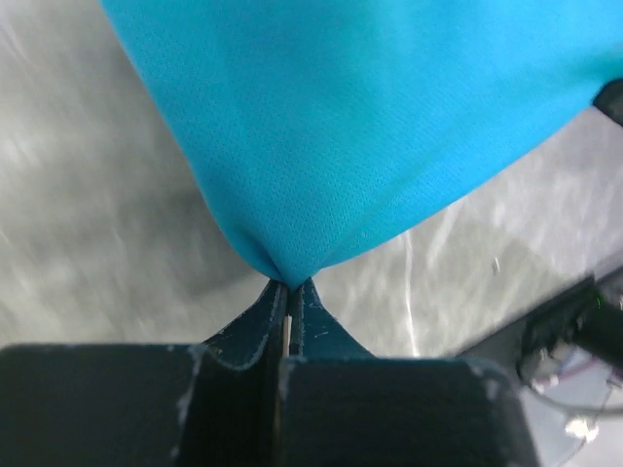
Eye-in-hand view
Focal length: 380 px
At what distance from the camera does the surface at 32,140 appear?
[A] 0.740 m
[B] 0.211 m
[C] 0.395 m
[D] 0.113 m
D
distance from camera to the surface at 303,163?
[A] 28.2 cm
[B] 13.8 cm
B
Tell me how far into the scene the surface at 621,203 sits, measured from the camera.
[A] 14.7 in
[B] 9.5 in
A
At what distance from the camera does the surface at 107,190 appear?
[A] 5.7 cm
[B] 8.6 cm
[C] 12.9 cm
C
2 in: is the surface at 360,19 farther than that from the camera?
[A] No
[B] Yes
B
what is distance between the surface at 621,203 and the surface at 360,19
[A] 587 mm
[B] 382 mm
B
